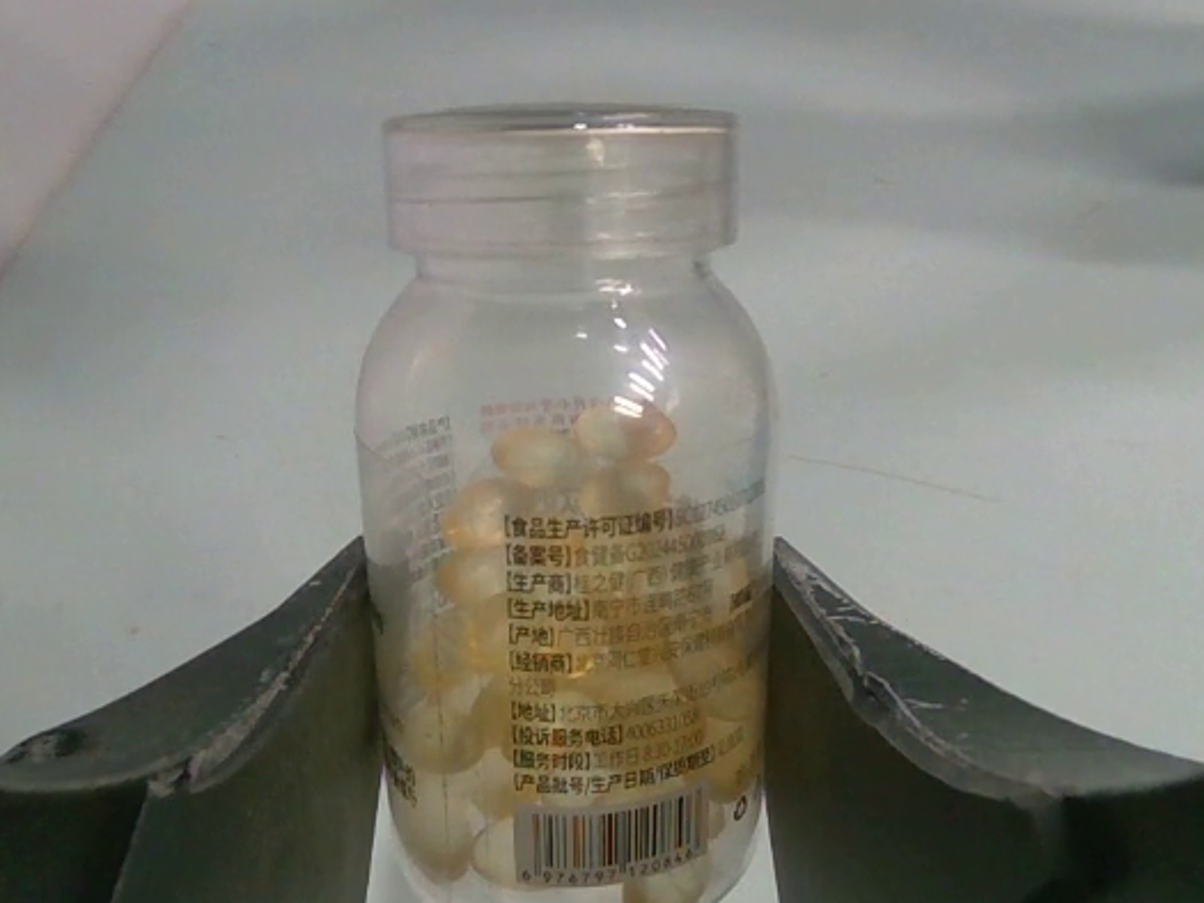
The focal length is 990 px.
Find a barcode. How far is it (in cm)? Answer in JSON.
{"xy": [576, 846], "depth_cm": 10.9}
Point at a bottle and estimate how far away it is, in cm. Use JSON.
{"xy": [563, 383], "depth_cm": 10.0}
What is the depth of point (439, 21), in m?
0.63
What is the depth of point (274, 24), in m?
0.68
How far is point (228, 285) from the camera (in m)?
0.56
